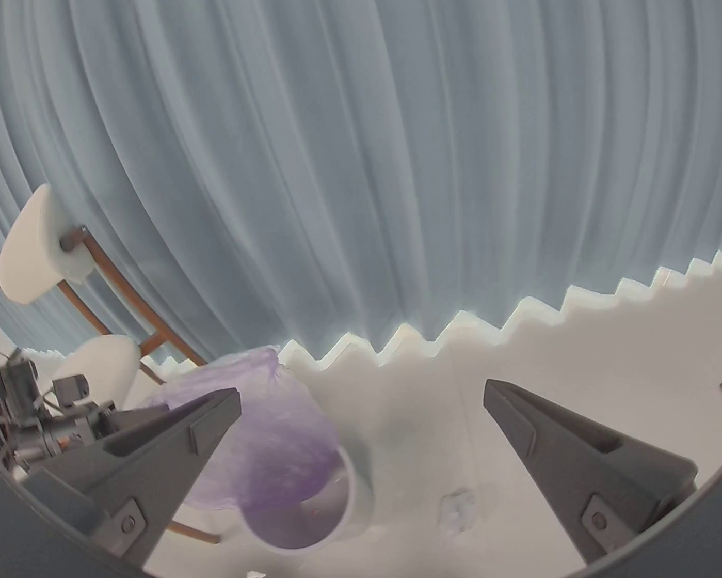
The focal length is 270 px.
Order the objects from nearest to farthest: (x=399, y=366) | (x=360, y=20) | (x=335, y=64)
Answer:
(x=360, y=20) → (x=335, y=64) → (x=399, y=366)

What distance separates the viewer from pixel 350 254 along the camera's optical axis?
0.594 metres

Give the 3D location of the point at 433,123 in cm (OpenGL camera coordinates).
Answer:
(14.0, 31.3, -44.2)

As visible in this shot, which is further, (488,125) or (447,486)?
(447,486)

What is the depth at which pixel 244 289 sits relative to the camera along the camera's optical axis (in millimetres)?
751

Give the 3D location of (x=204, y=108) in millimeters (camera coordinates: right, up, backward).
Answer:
(-309, 342, -402)

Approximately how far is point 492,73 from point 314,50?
1.052ft

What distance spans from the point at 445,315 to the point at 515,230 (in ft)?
1.104

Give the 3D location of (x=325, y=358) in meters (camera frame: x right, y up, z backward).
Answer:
(-0.117, -0.230, -0.872)

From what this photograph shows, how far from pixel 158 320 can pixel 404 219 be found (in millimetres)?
605

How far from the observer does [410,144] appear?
430 millimetres

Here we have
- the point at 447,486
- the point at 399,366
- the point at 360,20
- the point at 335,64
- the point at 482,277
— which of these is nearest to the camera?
the point at 360,20

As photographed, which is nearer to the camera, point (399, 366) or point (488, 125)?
point (488, 125)

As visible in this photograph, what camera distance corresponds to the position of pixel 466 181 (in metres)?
0.525

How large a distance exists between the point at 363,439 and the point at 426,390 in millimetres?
209

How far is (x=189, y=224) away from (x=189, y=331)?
39.9 centimetres

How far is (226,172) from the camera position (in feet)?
1.588

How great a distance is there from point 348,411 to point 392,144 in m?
0.665

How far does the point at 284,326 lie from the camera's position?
2.964ft

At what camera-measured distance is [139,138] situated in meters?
0.429

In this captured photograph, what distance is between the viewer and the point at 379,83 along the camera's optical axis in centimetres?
36.1

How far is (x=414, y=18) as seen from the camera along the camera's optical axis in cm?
31.4

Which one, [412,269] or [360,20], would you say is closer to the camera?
[360,20]
